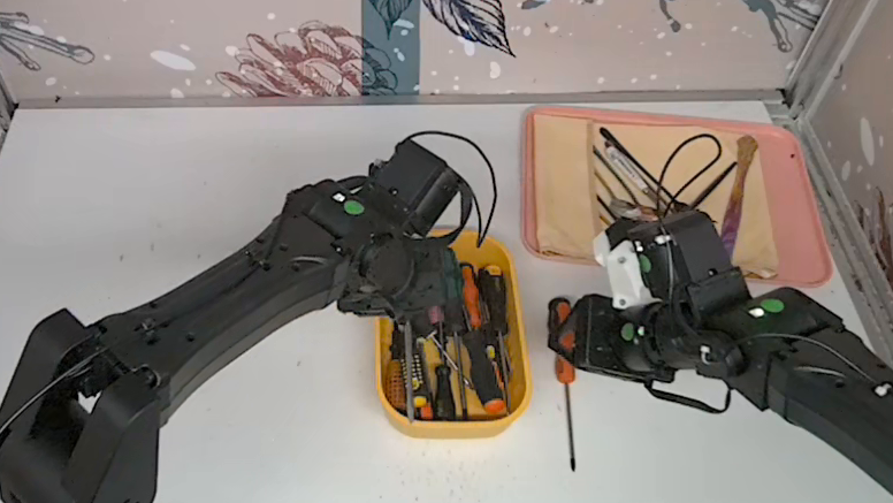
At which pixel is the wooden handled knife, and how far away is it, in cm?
(748, 144), 116.7 cm
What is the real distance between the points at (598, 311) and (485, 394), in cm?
19.6
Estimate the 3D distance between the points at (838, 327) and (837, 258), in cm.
56.0
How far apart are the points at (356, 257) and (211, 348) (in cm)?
13.7
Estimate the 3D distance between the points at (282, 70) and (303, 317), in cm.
69.5
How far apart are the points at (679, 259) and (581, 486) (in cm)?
34.5
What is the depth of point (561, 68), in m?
1.243
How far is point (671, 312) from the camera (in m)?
0.696
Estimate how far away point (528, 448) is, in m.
0.900
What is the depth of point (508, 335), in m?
0.951
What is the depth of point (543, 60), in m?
1.233
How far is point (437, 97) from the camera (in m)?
1.275
